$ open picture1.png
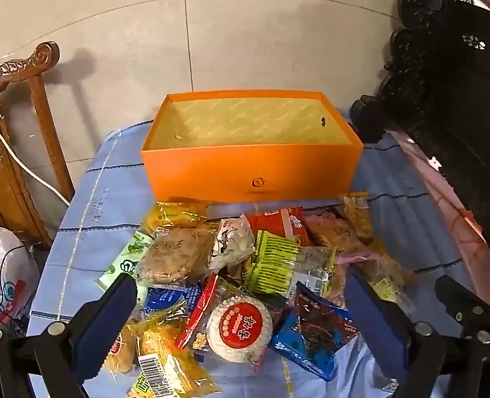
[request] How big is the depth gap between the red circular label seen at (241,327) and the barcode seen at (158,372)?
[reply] ~4.8 cm
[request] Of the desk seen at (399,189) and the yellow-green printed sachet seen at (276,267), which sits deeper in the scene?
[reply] the desk
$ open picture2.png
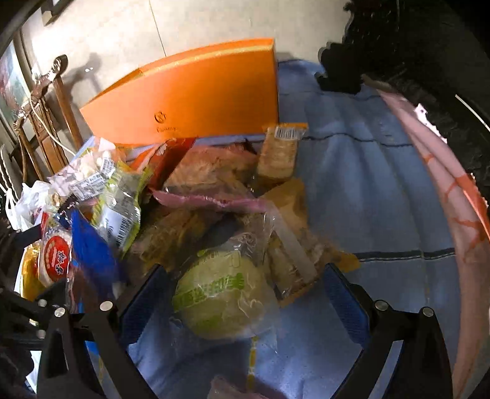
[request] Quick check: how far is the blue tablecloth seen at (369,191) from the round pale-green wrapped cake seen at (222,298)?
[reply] ~17.6 cm
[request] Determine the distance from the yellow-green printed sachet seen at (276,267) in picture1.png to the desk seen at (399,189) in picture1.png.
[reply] ~34.5 cm
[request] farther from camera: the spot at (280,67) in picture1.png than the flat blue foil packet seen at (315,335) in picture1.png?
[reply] yep
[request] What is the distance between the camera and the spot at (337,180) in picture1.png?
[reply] ~39.8 cm
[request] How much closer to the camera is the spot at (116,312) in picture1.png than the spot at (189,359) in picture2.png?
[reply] 2.4 cm
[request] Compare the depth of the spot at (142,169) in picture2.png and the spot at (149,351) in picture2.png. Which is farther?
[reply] the spot at (142,169) in picture2.png
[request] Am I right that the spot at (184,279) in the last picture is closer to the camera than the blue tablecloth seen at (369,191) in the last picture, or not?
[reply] yep
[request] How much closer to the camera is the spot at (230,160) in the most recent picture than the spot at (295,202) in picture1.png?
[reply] 25.1 cm
